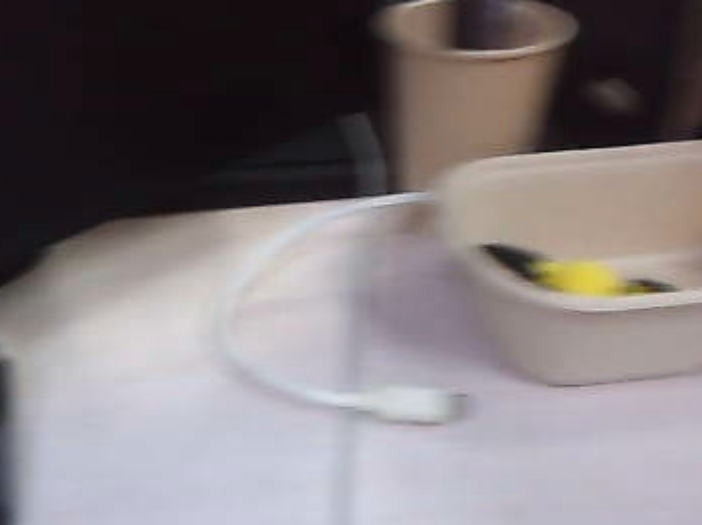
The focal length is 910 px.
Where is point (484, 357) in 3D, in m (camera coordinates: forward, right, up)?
(0.349, 0.051, -0.036)

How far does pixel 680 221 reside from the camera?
0.407m

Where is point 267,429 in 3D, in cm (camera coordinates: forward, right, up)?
(31.0, -2.9, -5.8)

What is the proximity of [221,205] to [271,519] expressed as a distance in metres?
0.205

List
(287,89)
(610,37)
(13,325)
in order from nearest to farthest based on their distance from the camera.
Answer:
(13,325), (287,89), (610,37)

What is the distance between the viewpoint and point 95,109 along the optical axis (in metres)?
0.318

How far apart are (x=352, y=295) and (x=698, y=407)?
139 mm

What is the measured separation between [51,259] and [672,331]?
0.850 feet

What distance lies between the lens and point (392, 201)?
1.301 feet

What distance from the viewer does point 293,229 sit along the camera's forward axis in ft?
1.300

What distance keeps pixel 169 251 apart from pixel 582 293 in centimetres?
18.3

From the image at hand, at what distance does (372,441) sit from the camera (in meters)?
0.307

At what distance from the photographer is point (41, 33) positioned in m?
0.292

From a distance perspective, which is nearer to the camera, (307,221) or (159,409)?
(159,409)

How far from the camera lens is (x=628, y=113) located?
437 mm

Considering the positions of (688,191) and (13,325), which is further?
(688,191)

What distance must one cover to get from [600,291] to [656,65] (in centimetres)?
12.9

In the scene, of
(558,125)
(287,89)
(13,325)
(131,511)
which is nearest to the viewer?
(131,511)

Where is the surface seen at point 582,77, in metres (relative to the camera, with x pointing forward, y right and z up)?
(0.479, 0.116, 0.093)

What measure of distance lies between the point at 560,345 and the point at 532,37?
0.506 feet

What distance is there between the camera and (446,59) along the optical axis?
14.70 inches

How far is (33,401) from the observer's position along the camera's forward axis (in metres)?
0.319

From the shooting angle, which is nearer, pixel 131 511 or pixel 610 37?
pixel 131 511
